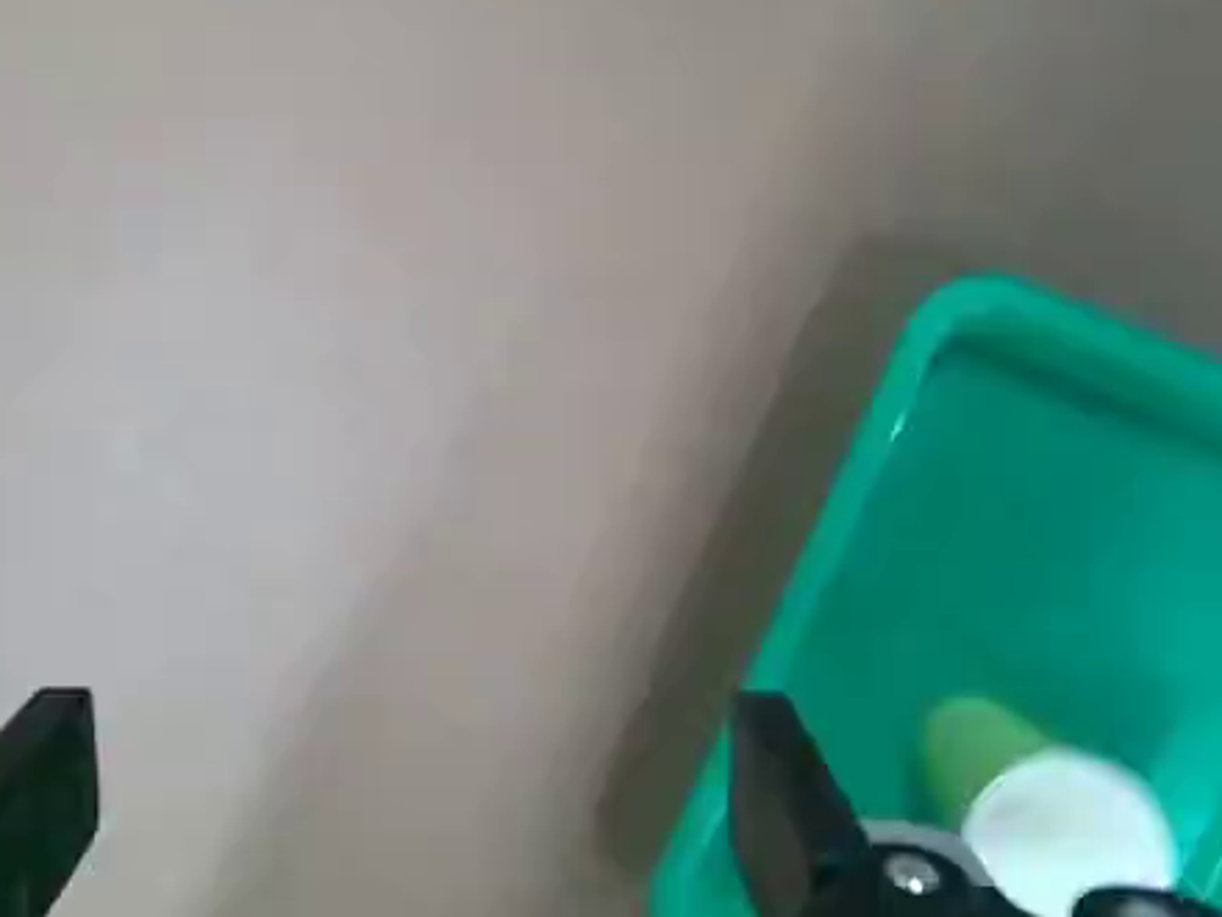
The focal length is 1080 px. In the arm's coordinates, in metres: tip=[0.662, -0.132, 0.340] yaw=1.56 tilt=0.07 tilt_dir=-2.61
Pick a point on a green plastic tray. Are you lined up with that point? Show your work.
Green plastic tray: pixel (1087, 523)
Going straight down, the gripper lands at: (499, 423)
Gap right in the image ~ 0.261 m
Gap up in the image ~ -0.043 m
Image right, in the arm's axes = (cos(yaw), sin(yaw)) = (cos(1.56), sin(1.56)) = (0.011, 1.000)
Image up, in the arm's axes = (-sin(yaw), cos(yaw)) = (-1.000, 0.011)
Move = gap right * image right + gap up * image up = 0.261 * (0.011, 1.000) + (-0.043) * (-1.000, 0.011) = (0.046, 0.261) m
New position = tip + move = (0.662, -0.132) + (0.046, 0.261) = (0.708, 0.129) m
Length of the move = sqrt(0.046**2 + 0.261**2) = 0.265 m
Lined up (within 0.02 m)? 0.265 >= 0.02, so no
